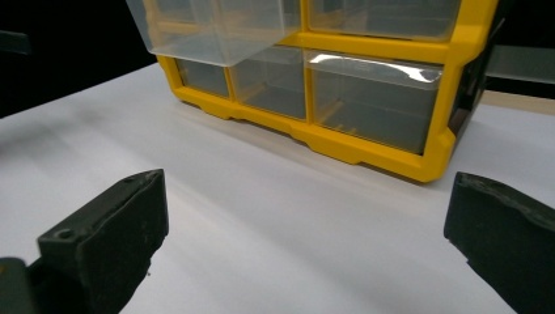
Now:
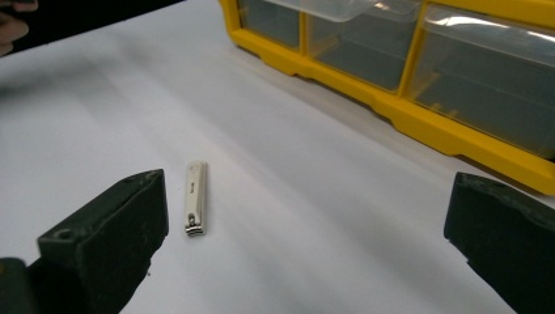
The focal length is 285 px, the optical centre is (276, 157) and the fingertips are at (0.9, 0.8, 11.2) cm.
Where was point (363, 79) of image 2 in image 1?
[280, 113]
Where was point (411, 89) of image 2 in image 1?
[317, 115]
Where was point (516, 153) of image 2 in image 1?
[397, 153]
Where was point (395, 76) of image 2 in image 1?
[302, 107]
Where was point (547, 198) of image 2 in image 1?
[428, 185]
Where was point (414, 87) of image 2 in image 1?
[319, 113]
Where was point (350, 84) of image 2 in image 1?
[271, 118]
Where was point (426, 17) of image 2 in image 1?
[306, 59]
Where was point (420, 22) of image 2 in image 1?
[305, 63]
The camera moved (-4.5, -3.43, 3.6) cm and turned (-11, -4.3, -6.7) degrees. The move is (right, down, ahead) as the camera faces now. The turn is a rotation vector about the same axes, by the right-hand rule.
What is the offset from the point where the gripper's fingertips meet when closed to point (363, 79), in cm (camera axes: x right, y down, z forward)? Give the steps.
In image 1: (280, 113)
Lens distortion: small
Without the rotation = (280, 113) rotated by (11, 4.3, 6.7) degrees = (311, 56)
Parallax in x = 311 - 363 = -52 px
Pixels from centre = 311 - 276 = 35 px
Depth = (focal length * move right - pixels from centre * move ahead) / parallax = (285 * (-4.5) - 35 * 3.6) / (-52) = (-1282.5 - 126) / (-52) = -1408.5 / (-52) = 27.1 cm
Right of the camera = (x - centre x) * depth / focal length = (363 - 276) * 27.1 / 285 = 8.3 cm
Down from the camera = (y - centre y) * depth / focal length = (79 - 157) * 27.1 / 285 = -7.4 cm
From the fingertips = (right, down, depth) - fingertips = (8.3, -7.4, 27.1) - (0.9, 0.8, 11.2) = (7.4, -8.2, 15.9) cm
Between the fingers? no
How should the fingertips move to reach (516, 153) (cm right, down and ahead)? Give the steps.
In image 1: (397, 153)
Lens distortion: small
Without the rotation = (397, 153) rotated by (11, 4.3, 6.7) degrees = (428, 113)
Parallax in x = 428 - 516 = -88 px
Pixels from centre = 428 - 276 = 152 px
Depth = (focal length * move right - pixels from centre * move ahead) / parallax = (285 * (-4.5) - 152 * 3.6) / (-88) = (-1282.5 - 547.2) / (-88) = -1829.7 / (-88) = 20.8 cm
Right of the camera ≈ 17.7 cm
Down from the camera ≈ -0.3 cm
From the fingertips = (right, down, depth) - fingertips = (17.7, -0.3, 20.8) - (0.9, 0.8, 11.2) = (16.8, -1.1, 9.6) cm
Between the fingers? no
